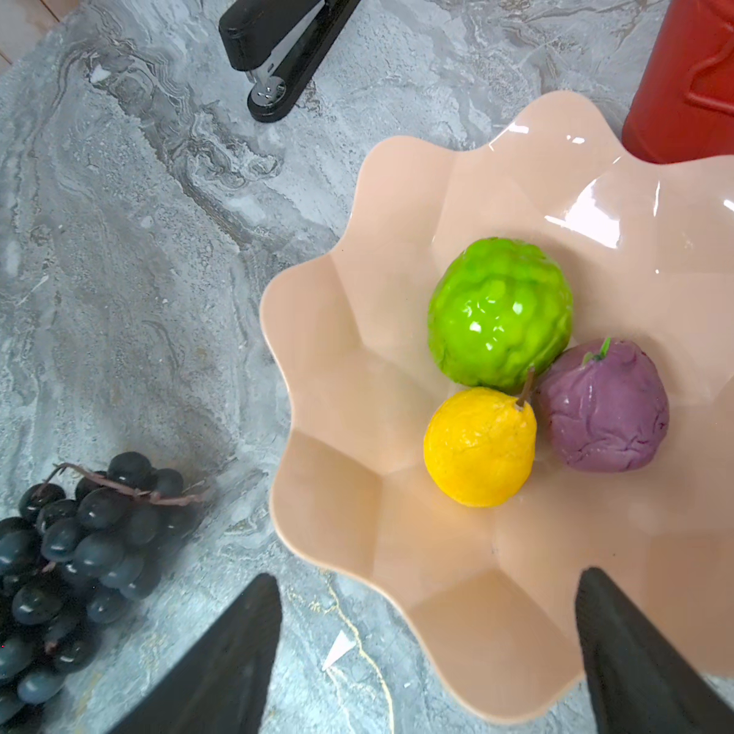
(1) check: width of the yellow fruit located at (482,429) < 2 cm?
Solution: no
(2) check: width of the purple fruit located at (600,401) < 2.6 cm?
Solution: no
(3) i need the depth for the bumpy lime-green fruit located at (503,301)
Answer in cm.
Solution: 17.2 cm
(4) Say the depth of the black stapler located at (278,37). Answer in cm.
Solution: 30.2 cm
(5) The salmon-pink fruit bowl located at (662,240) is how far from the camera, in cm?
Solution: 21.1 cm
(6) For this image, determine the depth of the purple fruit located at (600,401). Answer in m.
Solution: 0.170 m
